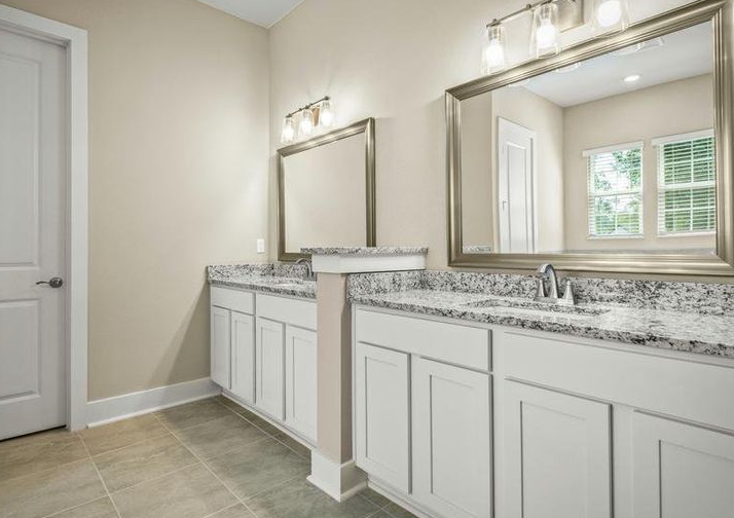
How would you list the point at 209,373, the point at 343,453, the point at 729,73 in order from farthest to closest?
the point at 209,373 > the point at 343,453 > the point at 729,73

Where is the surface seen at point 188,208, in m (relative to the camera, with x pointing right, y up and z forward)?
(-1.28, 0.36, 3.00)

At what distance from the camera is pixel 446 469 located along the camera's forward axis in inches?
60.0

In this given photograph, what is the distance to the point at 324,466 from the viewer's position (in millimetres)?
1933

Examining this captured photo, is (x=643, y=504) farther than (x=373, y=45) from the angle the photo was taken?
No

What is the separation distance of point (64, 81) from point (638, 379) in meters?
3.22

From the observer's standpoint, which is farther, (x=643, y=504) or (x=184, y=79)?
(x=184, y=79)

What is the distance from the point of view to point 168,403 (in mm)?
2886

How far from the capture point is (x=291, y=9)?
125 inches

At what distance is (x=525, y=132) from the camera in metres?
1.91

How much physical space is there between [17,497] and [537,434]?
7.08 feet

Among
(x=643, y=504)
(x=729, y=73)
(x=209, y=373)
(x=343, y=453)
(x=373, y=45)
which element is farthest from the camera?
(x=209, y=373)

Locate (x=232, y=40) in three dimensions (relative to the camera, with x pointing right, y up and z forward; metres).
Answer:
(-1.03, 1.68, 3.24)

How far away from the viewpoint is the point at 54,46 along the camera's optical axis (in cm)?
252

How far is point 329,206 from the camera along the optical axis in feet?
9.42

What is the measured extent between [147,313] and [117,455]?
93 cm

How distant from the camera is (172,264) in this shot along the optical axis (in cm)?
292

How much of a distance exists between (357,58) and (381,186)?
847 mm

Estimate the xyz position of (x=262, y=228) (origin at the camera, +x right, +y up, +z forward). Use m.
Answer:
(-0.84, 0.24, 3.40)

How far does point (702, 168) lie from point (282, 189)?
100 inches

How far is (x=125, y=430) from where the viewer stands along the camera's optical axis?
2.52 metres

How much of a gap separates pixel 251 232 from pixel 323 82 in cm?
125

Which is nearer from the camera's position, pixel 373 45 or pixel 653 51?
pixel 653 51
